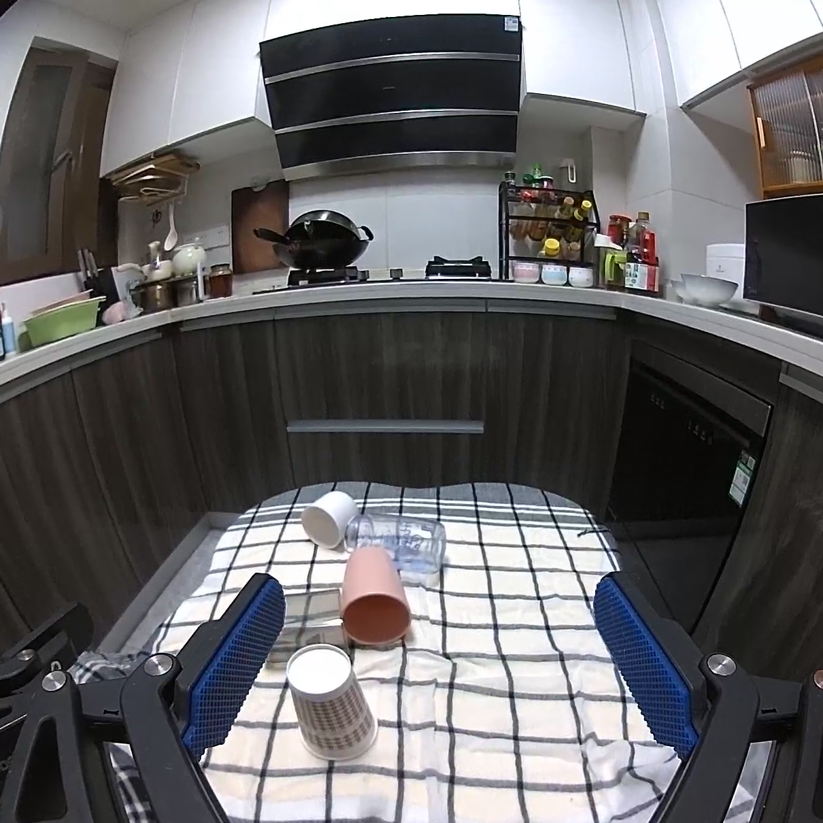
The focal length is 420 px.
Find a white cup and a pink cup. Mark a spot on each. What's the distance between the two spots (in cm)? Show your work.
White cup: at (324, 521), depth ≈ 56.7 cm
Pink cup: at (373, 600), depth ≈ 40.4 cm
Gap in the image plane ≈ 11.0 cm
Depth gap = 56.7 − 40.4 = 16.3 cm
Distance = √(gap in the image plane² + depth gap²) = √(11.0² + 16.3²) = 19.7 cm
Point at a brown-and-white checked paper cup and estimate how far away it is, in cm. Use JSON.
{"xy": [336, 717], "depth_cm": 27.5}
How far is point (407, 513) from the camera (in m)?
0.67
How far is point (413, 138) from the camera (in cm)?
119.1
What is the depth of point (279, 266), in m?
1.54
